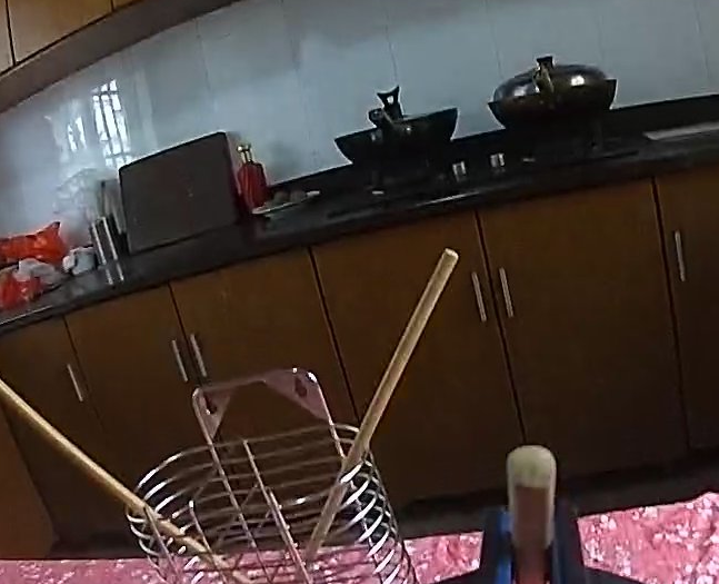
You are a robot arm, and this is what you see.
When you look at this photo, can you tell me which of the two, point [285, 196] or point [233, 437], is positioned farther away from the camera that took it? point [285, 196]
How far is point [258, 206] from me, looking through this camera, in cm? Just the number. 202
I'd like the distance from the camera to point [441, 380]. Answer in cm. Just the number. 152
